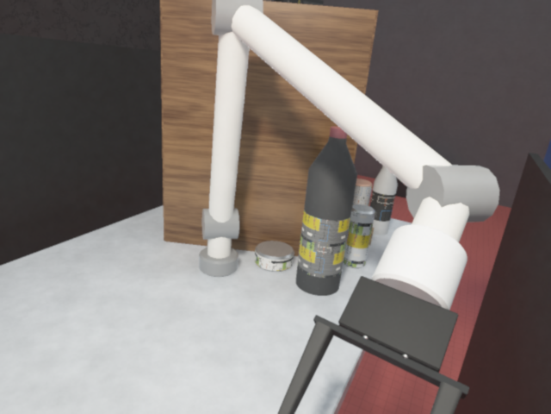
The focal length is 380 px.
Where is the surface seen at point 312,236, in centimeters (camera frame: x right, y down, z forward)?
(6.8, 5.4, 69.8)

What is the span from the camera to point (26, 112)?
84.8 centimetres

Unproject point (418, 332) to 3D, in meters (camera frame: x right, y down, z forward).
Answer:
(0.118, 0.103, 0.316)

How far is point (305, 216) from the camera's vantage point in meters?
0.71

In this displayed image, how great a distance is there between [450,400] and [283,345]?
1.104 feet

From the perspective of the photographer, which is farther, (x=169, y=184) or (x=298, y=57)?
(x=169, y=184)

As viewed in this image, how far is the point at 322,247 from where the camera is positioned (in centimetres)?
69.7

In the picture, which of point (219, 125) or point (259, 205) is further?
point (259, 205)

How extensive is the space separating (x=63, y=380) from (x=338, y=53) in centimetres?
68.7

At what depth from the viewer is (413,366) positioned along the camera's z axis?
0.31m

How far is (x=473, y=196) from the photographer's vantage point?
37.9cm

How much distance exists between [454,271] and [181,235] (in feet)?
2.17

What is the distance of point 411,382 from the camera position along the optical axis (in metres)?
1.44

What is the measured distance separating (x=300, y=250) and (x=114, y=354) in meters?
0.36

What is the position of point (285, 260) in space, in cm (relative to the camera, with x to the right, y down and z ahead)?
(2.1, 11.2, 79.6)

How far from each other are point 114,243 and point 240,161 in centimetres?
34.0

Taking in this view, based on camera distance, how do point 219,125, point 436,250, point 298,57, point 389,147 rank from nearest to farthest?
point 436,250 → point 389,147 → point 298,57 → point 219,125

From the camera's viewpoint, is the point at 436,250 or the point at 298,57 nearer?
the point at 436,250

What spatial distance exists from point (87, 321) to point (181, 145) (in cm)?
38.5

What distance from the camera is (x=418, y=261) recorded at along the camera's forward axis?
330 mm

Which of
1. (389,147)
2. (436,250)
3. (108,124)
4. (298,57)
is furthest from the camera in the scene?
(108,124)

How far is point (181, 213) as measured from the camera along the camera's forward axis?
86.4 cm

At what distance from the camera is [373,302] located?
34.0cm
